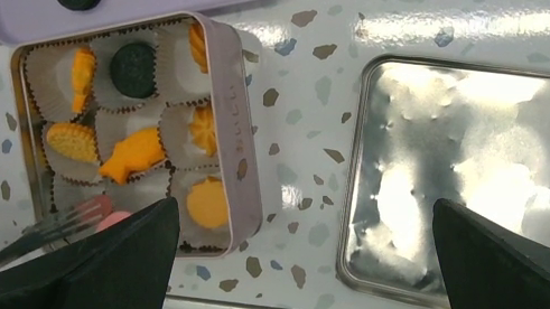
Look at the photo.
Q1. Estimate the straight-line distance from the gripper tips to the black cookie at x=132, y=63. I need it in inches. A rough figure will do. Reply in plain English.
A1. The separation between the fingertips and the black cookie at x=132, y=63 measures 11in.

